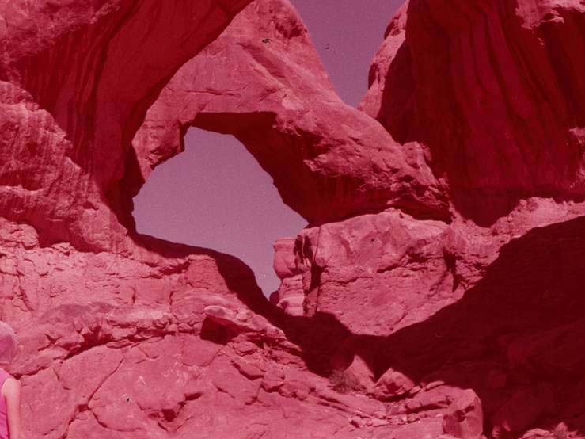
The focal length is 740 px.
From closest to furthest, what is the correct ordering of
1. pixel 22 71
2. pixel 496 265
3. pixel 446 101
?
pixel 22 71
pixel 496 265
pixel 446 101

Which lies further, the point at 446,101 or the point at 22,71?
the point at 446,101

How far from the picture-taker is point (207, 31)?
14.1 m

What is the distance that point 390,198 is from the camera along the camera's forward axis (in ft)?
65.2

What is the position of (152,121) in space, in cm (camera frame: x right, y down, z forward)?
(-339, -237, 1816)

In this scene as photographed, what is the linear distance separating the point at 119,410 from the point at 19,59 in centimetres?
603

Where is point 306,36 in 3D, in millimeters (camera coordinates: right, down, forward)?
(455, -5790, 23678)

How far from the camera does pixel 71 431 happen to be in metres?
11.3

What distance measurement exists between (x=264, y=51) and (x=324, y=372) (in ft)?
32.3

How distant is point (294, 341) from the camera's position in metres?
14.7

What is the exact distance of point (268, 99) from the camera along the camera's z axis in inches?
780

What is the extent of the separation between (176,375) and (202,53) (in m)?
10.2

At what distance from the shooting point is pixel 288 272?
104ft

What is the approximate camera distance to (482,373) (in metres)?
13.4

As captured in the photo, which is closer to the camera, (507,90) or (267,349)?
(267,349)

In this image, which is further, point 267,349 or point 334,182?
point 334,182

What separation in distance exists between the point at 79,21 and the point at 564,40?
418 inches

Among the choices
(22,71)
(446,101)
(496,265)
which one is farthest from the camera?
(446,101)

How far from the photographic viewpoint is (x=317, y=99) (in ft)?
66.8

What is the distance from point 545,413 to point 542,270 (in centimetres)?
468

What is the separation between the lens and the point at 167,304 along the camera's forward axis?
14.0 m

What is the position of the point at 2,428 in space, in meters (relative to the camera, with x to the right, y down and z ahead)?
(-1.66, 1.19, 4.29)

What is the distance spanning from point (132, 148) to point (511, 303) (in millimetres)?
8991
